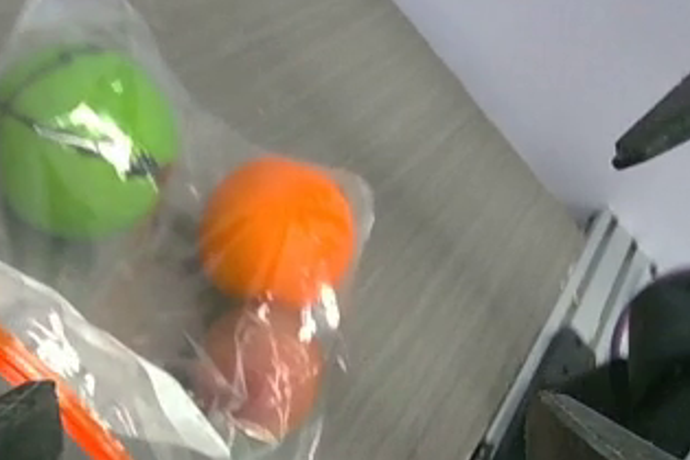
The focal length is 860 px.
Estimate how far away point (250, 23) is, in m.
0.584
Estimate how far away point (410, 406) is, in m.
0.501
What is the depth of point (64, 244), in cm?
39.8
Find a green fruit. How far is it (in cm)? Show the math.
Position in the image: (82, 136)
Edges: (81, 49), (81, 237)
Span in the image = 237 - 49 = 188 px
Physical span: about 7.7 cm
Distance from the camera = focal length * physical span / span in the image = 860 * 7.7 / 188 = 35.2 cm
